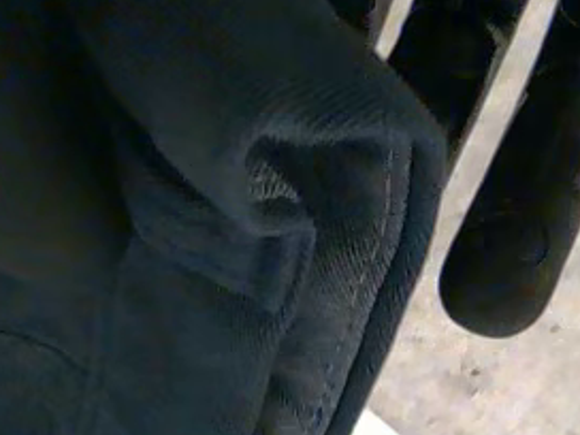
1. What distance is pixel (510, 423) from the camera at in mm?
627
2. the depth at pixel (476, 395) in mm?
637
3. In this image, is pixel (378, 414) over 500 millimeters away from the camera?
Yep
4. Could you estimate how far pixel (519, 346) is from the camera in mm?
626
